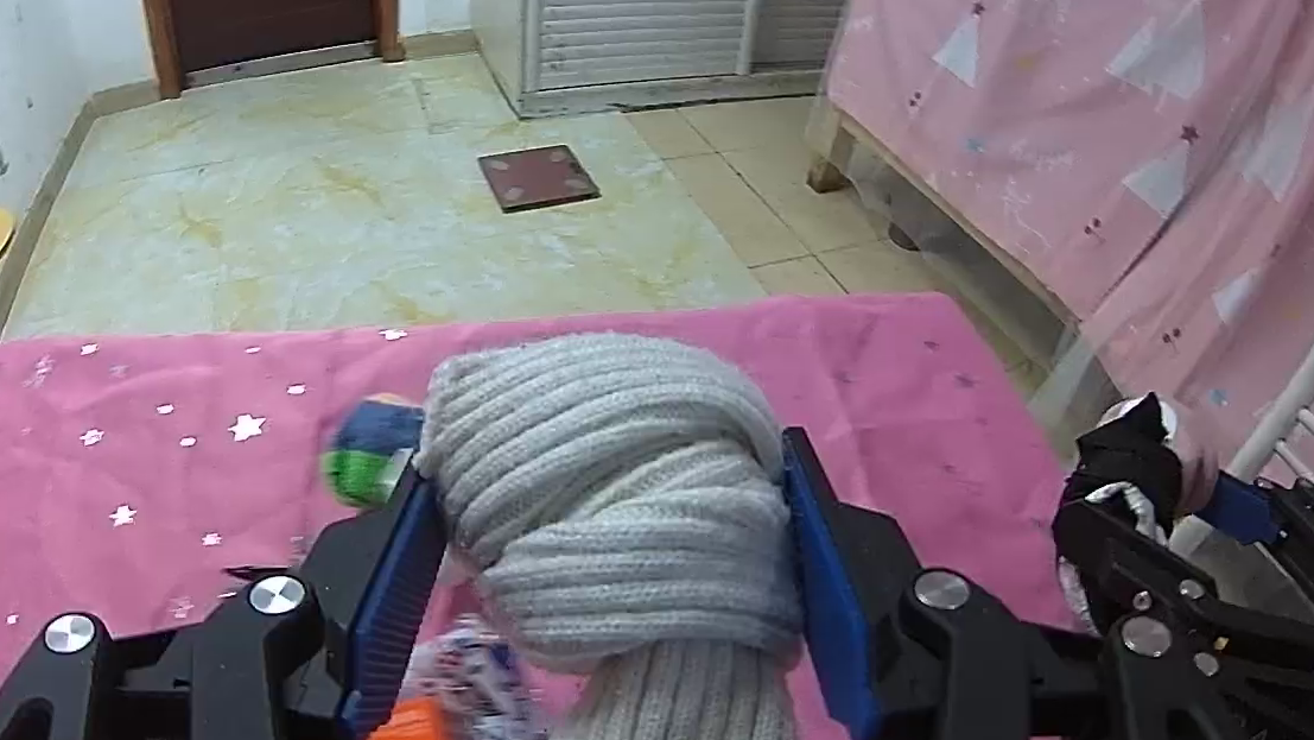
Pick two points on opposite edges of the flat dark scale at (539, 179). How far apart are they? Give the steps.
Real size ≈ 26.1 cm
Edge pixels: (489, 186), (585, 170)
Size in pixels = sqrt((585 - 489)^2 + (186 - 170)^2) = 97 px
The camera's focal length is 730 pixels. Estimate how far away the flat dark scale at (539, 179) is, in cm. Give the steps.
Depth = focal length * real size / size in pixels = 730 * 26.1 / 97 = 196.4 cm
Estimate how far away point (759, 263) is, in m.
1.693
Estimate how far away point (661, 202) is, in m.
1.855
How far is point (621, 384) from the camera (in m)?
0.104
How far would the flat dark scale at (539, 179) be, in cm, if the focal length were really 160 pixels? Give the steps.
Depth = focal length * real size / size in pixels = 160 * 26.1 / 97 = 43.1 cm
